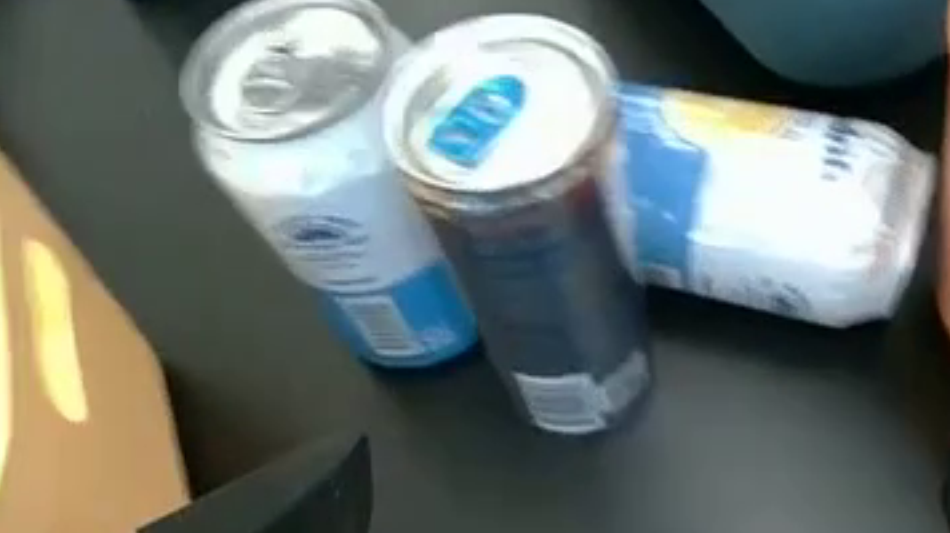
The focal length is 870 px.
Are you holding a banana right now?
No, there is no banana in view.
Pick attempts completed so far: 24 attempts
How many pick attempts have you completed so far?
I have completed 24 pick attempts so far.
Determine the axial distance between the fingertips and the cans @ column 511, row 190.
8.6 centimetres
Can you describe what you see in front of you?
I see three drink cans close together on a dark surface, two standing upright and one lying on its side. Part of a bluish rounded object shows at the top right, and a tan object runs along the left edge. A dark pointed shape pokes in at the bottom.
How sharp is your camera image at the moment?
The image is rather blurry, so the small print is hard to read.
